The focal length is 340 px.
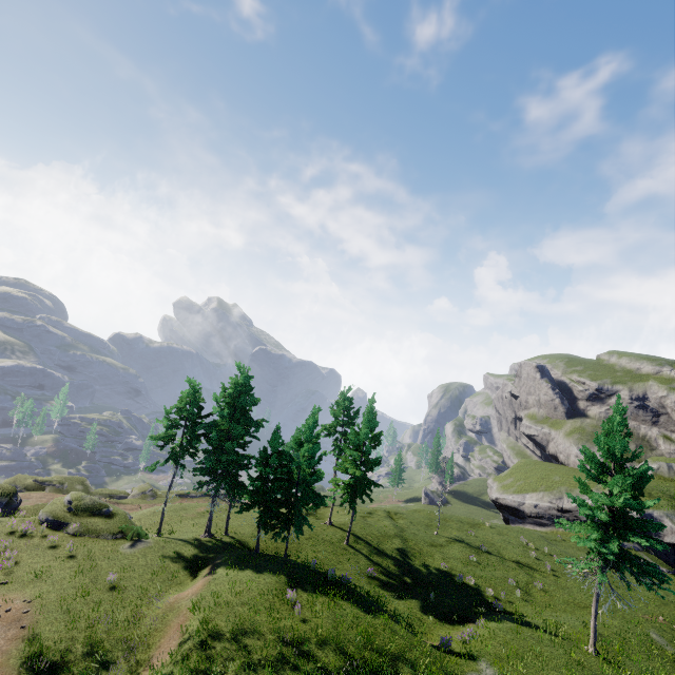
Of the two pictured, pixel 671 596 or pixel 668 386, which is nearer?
pixel 671 596

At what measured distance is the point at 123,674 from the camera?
14.2 metres

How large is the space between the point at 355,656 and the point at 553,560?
29.9 meters

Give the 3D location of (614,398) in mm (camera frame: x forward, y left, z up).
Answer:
(63500, -52090, -11410)

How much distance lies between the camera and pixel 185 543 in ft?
81.1

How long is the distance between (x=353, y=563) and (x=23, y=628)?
2038 cm

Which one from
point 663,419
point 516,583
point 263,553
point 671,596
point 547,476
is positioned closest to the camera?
point 263,553

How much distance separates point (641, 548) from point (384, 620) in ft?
131

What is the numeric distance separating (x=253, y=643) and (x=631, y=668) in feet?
74.4

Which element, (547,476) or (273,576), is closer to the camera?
(273,576)

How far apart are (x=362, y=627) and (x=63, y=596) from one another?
1569 cm

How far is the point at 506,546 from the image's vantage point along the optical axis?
35.8 metres

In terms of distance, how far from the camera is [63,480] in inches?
2007

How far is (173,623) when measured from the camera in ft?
53.8

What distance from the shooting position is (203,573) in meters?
21.2

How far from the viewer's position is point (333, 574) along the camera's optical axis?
67.9ft

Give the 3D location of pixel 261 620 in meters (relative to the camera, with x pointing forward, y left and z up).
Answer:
(16.14, 3.66, -13.54)

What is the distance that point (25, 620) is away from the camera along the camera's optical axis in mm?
15930

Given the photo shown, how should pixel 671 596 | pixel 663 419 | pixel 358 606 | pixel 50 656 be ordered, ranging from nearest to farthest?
1. pixel 50 656
2. pixel 358 606
3. pixel 671 596
4. pixel 663 419

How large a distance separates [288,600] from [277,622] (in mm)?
1215

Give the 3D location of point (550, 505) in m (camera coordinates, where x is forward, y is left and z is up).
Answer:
(47.75, -30.07, -23.80)

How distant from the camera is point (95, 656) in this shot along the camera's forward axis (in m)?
14.8
